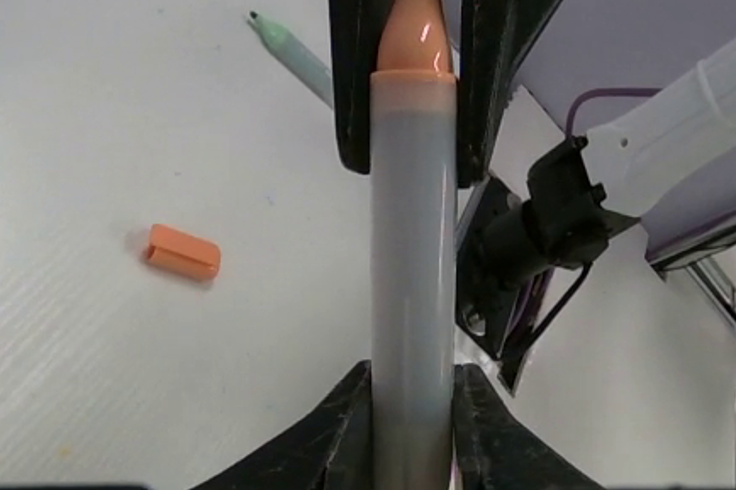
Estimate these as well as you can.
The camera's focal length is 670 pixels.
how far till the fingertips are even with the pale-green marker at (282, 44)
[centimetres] 40.1 centimetres
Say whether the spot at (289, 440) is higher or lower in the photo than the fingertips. Lower
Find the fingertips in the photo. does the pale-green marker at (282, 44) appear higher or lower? Higher
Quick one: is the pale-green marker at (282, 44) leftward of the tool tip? Yes
